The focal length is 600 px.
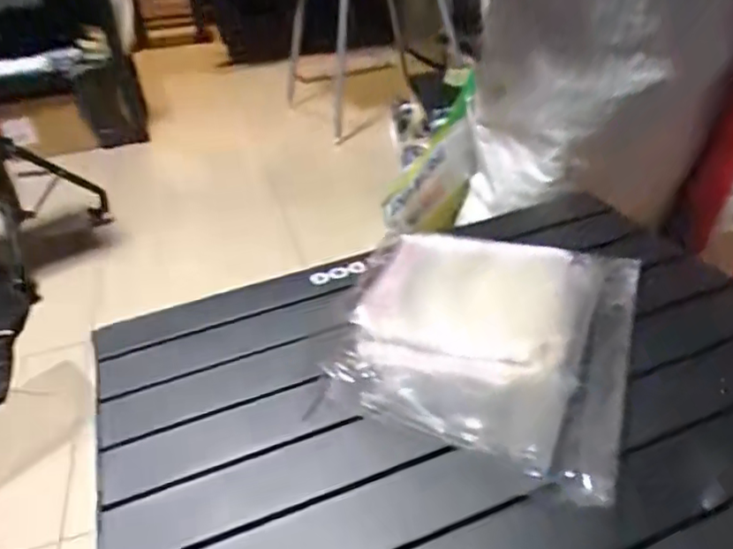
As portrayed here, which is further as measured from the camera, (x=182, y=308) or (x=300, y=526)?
(x=182, y=308)

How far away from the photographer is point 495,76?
2.874ft

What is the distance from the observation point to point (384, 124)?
217.2 cm

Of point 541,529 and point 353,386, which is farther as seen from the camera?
point 353,386

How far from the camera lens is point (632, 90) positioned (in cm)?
73.6

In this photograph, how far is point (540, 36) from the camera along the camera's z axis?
2.851 feet

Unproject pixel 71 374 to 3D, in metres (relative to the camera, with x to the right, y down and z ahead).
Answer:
(-0.596, 0.203, 1.221)

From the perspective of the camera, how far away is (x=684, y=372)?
475 mm

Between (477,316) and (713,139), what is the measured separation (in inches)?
18.63

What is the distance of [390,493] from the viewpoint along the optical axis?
1.376 ft

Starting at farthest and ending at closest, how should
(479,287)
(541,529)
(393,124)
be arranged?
1. (393,124)
2. (479,287)
3. (541,529)

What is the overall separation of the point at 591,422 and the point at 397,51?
8.121ft

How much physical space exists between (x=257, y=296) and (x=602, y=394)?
0.349 meters

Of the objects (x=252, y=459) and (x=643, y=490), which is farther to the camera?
(x=252, y=459)

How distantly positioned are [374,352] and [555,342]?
0.153m

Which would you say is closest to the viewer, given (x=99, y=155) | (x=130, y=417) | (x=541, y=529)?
(x=541, y=529)

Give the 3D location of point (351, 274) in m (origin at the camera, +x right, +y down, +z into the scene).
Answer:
(-0.016, 0.000, 0.649)

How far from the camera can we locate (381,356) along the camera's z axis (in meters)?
0.520

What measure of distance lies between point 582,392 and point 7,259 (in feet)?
5.383

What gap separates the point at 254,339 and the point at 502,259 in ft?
0.867

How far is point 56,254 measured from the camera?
2049mm

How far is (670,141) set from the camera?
2.570 ft

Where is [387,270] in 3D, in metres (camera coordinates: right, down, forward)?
(0.021, -0.004, 0.622)
